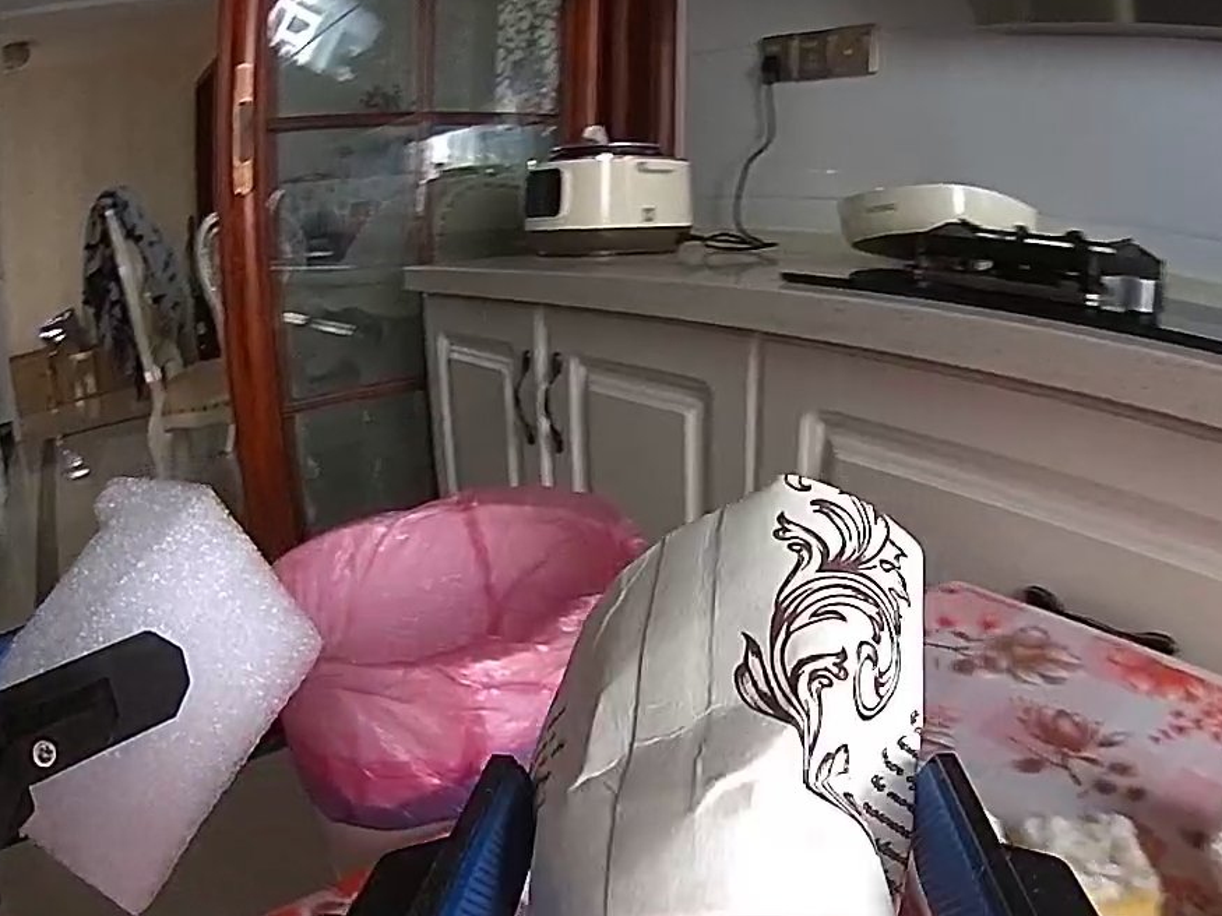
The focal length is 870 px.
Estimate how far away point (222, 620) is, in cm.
16.6
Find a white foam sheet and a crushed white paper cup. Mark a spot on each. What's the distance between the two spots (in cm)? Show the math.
White foam sheet: at (168, 566), depth ≈ 15.4 cm
Crushed white paper cup: at (726, 754), depth ≈ 9.5 cm
Gap in the image plane ≈ 11.8 cm
Depth gap = 15.4 − 9.5 = 5.9 cm
Straight-line distance = √(gap in the image plane² + depth gap²) = √(11.8² + 5.9²) = 13.2 cm
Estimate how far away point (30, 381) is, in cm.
398.9
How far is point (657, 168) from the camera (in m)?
1.283
